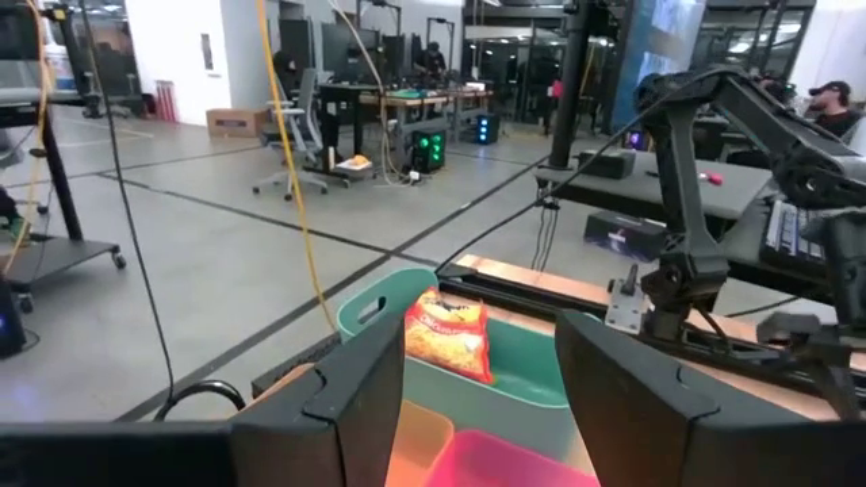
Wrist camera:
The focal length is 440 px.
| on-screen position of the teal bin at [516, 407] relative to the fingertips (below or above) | Below. |
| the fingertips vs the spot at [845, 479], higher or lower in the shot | Higher. |
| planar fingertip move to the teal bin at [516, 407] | Right by 5.6 centimetres / down by 19.8 centimetres. |
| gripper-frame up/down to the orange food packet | Down by 21.5 centimetres. |
